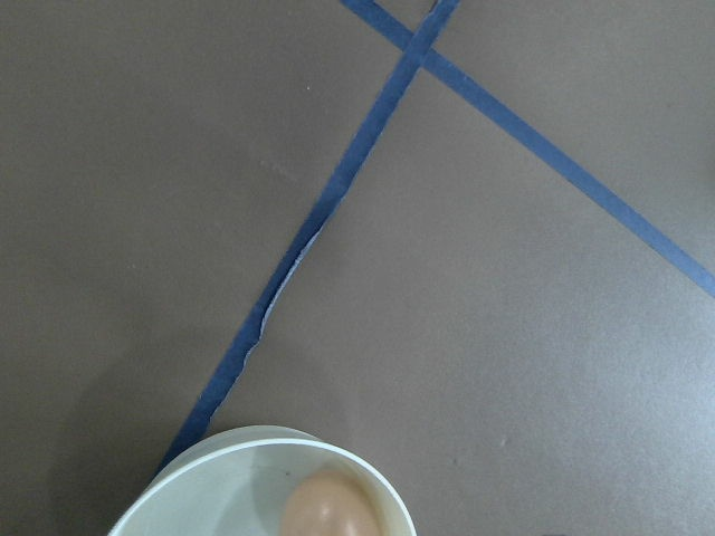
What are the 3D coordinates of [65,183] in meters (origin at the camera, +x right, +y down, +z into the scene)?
(-0.111, -0.033, 0.197)

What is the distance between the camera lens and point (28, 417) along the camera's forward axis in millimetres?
199

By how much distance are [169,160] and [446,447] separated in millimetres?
183

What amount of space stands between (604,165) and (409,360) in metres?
0.15

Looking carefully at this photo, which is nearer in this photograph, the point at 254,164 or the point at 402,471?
the point at 254,164

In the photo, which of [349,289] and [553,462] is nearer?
[349,289]

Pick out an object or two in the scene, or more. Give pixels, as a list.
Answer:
- egg (326, 509)

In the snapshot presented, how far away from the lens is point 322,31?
0.22 meters

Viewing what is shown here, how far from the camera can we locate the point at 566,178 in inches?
10.44

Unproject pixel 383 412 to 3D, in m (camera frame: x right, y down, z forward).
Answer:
(0.012, 0.067, 0.245)

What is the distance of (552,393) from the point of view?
27.3cm

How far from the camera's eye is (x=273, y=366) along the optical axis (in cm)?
22.7

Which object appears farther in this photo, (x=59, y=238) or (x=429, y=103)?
(x=429, y=103)

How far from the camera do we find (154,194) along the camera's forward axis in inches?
8.14

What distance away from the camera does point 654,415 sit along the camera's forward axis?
0.30 metres

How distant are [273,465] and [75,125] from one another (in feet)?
0.52

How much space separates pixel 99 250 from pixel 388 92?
0.454ft

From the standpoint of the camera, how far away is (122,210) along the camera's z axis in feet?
0.67
